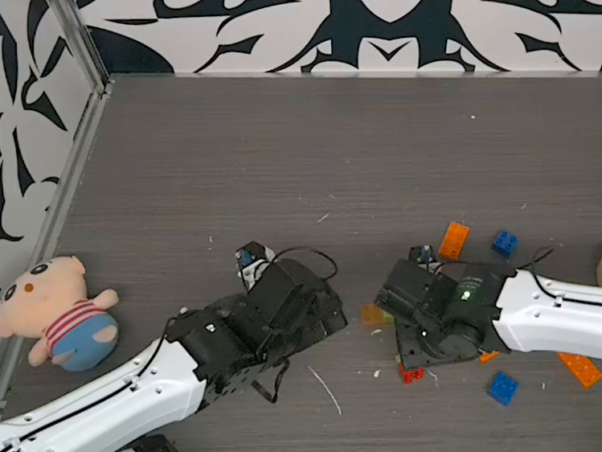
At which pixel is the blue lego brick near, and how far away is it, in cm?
(503, 387), 83.1 cm
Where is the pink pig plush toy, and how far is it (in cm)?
(72, 327), 82.2 cm
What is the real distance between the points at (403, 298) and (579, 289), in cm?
19.2
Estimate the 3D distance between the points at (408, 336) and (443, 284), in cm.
13.0
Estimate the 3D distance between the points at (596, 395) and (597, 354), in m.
0.381
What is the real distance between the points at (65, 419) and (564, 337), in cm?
41.4
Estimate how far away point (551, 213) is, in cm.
103.2
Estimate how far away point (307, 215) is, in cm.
102.7
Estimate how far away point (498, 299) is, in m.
0.578
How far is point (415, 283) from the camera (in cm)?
65.7
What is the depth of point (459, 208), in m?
1.034
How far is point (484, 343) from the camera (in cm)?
59.3
